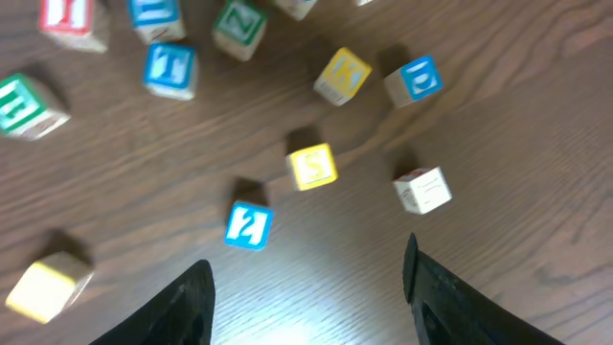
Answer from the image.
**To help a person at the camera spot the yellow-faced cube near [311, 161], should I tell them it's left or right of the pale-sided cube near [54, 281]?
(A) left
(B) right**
(B)

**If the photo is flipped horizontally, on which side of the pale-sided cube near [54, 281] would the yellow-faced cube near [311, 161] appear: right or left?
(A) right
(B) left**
(B)

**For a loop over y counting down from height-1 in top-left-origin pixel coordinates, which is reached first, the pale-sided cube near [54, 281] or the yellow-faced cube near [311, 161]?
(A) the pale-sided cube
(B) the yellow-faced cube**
(A)

